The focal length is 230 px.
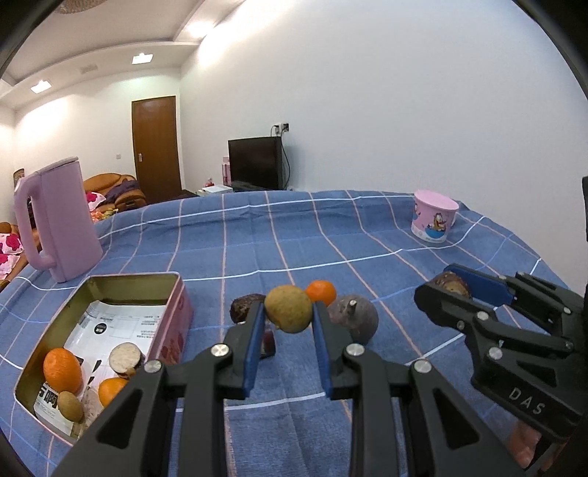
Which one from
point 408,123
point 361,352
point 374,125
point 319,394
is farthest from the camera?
point 374,125

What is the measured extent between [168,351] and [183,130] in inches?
171.14

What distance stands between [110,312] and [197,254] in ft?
0.56

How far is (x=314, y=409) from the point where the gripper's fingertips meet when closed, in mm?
85

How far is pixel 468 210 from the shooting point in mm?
425

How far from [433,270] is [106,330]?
45.2cm

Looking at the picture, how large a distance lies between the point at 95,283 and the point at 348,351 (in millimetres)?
300

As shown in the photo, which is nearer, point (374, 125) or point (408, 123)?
point (408, 123)

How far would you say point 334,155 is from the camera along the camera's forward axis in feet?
4.38

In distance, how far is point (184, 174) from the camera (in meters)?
3.91

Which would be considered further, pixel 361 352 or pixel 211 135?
pixel 211 135

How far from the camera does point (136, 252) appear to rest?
351 millimetres

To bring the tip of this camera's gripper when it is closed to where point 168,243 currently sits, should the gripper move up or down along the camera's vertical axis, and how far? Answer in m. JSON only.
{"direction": "up", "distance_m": 0.049}

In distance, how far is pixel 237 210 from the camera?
1.369 ft

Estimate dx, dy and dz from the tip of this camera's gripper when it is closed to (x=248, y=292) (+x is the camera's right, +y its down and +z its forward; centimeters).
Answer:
(-4.6, 1.5, 13.3)

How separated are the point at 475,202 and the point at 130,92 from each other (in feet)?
15.83

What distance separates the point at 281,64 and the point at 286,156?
2.664 ft

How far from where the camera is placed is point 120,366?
0.12 meters

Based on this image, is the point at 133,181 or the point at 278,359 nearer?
the point at 278,359

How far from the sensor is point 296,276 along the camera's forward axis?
0.29 metres

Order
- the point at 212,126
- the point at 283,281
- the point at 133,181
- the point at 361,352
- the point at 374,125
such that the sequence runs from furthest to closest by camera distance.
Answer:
the point at 133,181 > the point at 212,126 > the point at 374,125 > the point at 283,281 > the point at 361,352

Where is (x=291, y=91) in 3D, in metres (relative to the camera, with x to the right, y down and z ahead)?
(0.030, -1.196, 1.378)

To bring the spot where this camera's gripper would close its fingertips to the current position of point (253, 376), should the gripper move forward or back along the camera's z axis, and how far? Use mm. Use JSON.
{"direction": "back", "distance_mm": 54}

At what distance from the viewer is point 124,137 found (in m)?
2.80

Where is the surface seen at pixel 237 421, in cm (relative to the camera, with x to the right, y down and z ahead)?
(-3.6, 12.3, 12.4)

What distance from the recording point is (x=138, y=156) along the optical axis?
3.14 metres

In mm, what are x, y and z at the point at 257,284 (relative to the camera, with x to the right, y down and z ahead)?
(-38, 42, 278)
